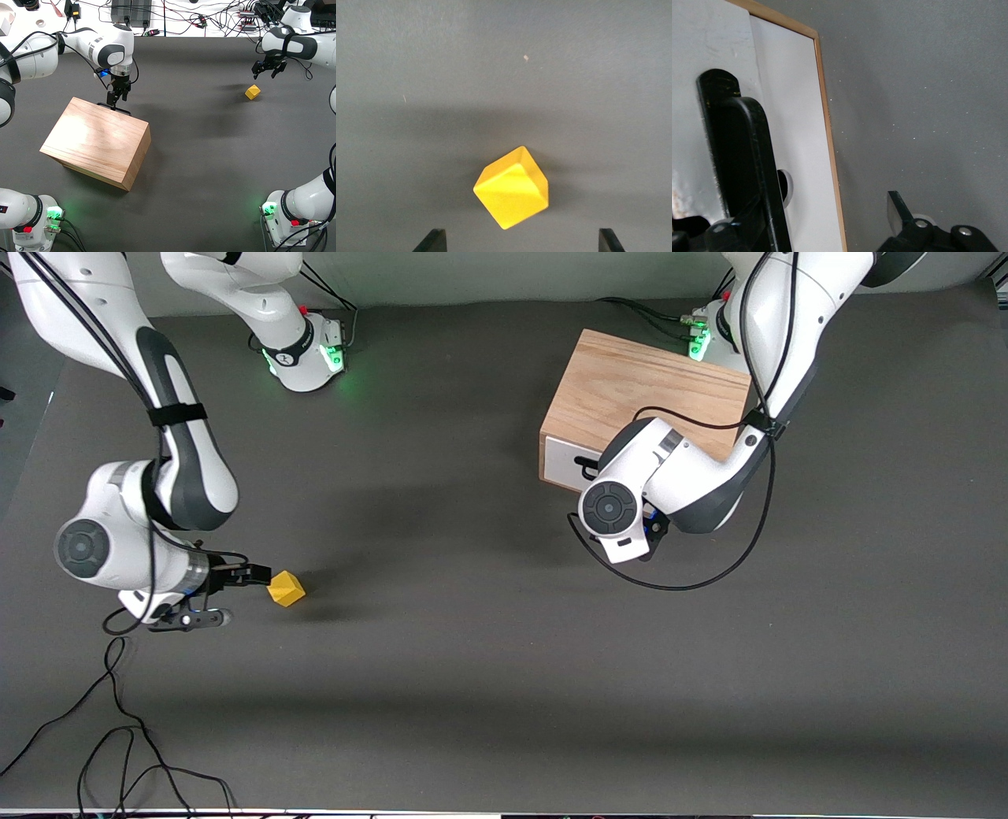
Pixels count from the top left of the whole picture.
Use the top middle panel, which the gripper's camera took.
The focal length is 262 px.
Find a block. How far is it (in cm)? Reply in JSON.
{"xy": [511, 197], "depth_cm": 22.8}
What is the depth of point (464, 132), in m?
0.27
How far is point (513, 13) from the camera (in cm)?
23.3
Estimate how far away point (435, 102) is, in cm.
25.7
